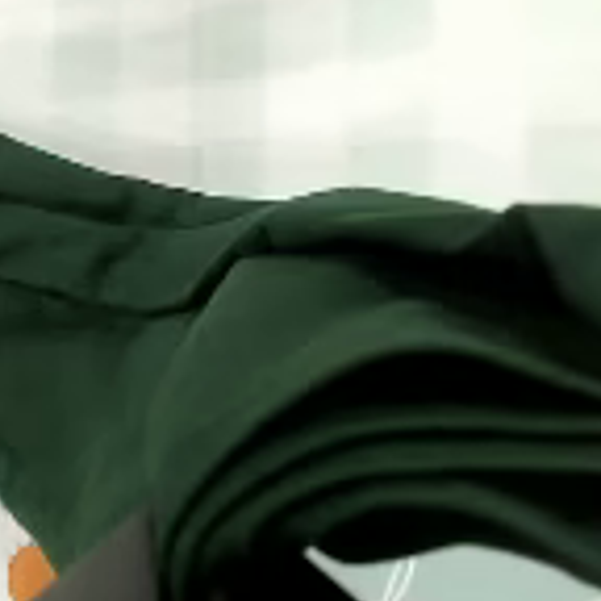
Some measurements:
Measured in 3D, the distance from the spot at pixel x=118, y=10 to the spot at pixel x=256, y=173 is 11.6 cm.
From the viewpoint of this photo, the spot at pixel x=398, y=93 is 43.9 cm away.
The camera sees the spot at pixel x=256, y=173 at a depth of 45.3 cm.
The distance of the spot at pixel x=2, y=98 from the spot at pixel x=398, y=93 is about 20.8 cm.
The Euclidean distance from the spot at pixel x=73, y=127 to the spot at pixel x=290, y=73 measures 11.5 cm.
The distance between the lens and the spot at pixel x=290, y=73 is 45.5 cm.
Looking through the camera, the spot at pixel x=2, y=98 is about 49.5 cm away.
